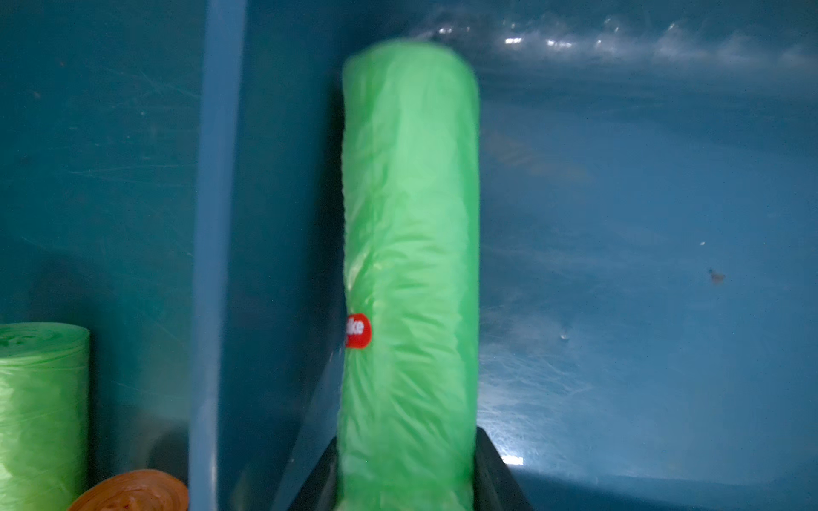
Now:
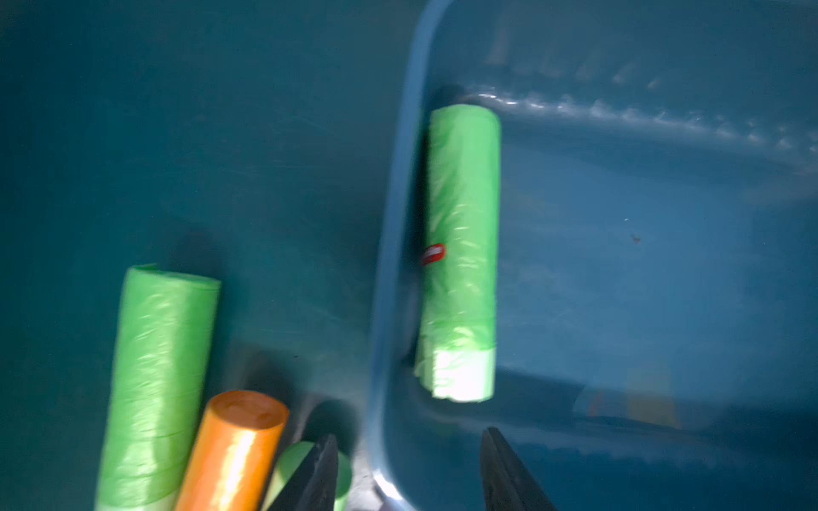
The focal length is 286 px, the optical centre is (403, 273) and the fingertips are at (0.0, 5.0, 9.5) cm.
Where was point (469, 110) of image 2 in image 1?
[412, 53]
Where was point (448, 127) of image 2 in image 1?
[373, 86]
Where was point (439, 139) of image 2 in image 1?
[358, 110]
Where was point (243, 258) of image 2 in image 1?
[119, 299]
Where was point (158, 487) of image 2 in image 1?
out of view
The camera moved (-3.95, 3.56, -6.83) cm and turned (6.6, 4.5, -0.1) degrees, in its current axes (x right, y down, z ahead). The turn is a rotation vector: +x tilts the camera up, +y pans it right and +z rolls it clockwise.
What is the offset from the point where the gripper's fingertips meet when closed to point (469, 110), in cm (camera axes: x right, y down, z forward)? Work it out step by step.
Match in image 1: (412, 53)
Lens distortion: small
Corrected for the turn = (412, 53) rotated by (-6.6, -4.5, 0.1) degrees = (390, 101)
Shift in x = 390 - 469 = -79 px
Pixels from centre = 390 - 403 = -13 px
Depth = (focal length * move right - pixels from centre * move ahead) / shift = (286 * (-3.95) - (-13) * (-6.83)) / (-79) = (-1129.7 - 88.79) / (-79) = -1218.49 / (-79) = 15.4 cm
Right of the camera ≈ 3.5 cm
Down from the camera ≈ -8.3 cm
Offset = (right, down, depth) - fingertips = (3.5, -8.3, 15.4) - (0.0, 5.0, 9.5) = (3.5, -13.3, 5.9) cm
Between the fingers? no
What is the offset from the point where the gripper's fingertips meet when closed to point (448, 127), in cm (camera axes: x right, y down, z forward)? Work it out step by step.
Match in image 1: (373, 86)
Lens distortion: small
Corrected for the turn = (373, 86) rotated by (-6.6, -4.5, 0.1) degrees = (353, 128)
Shift in x = 353 - 448 = -95 px
Pixels from centre = 353 - 403 = -50 px
Depth = (focal length * move right - pixels from centre * move ahead) / shift = (286 * (-3.95) - (-50) * (-6.83)) / (-95) = (-1129.7 - 341.5) / (-95) = -1471.2 / (-95) = 15.5 cm
Right of the camera ≈ 2.4 cm
Down from the camera ≈ -7.4 cm
Offset = (right, down, depth) - fingertips = (2.4, -7.4, 15.5) - (0.0, 5.0, 9.5) = (2.4, -12.4, 6.0) cm
Between the fingers? no
